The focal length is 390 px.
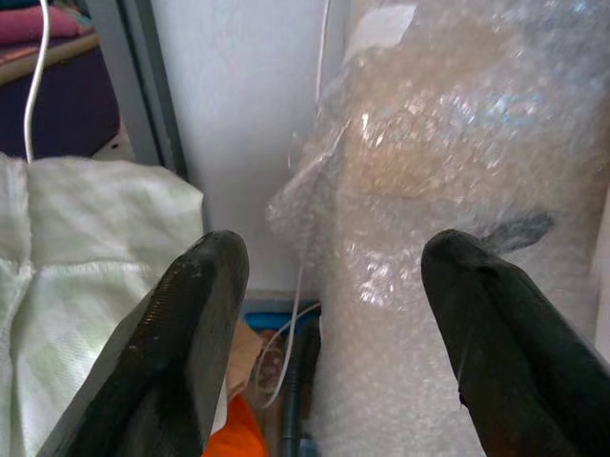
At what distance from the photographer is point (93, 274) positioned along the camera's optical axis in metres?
0.207

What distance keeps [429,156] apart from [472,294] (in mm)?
126

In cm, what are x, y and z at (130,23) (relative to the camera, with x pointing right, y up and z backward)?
(-28.7, 33.0, -62.2)

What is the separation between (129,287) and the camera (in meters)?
0.213

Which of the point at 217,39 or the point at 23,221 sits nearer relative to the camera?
the point at 23,221

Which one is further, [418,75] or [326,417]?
[326,417]

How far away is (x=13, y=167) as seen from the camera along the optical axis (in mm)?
245

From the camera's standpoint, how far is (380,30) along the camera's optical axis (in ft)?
0.666

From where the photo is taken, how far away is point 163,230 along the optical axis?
261 millimetres

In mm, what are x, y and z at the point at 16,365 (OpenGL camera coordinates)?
(-126, -60, -167)

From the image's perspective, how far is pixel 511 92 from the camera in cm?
17.6

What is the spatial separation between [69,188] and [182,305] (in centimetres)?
22.8

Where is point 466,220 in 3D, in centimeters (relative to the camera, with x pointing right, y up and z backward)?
(8.2, 0.4, -20.1)

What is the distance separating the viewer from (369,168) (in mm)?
199

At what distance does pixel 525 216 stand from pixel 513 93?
6.1cm

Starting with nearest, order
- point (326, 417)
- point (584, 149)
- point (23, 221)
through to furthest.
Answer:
point (584, 149) < point (23, 221) < point (326, 417)

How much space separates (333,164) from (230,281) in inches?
5.17

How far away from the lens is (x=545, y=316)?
0.064m

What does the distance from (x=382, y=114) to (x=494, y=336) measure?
14.0cm

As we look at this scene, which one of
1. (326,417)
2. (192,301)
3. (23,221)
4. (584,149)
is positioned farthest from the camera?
(326,417)

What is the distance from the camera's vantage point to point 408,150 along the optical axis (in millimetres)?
190

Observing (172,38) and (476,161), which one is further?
(172,38)

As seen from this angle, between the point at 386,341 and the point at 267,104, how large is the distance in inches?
23.30
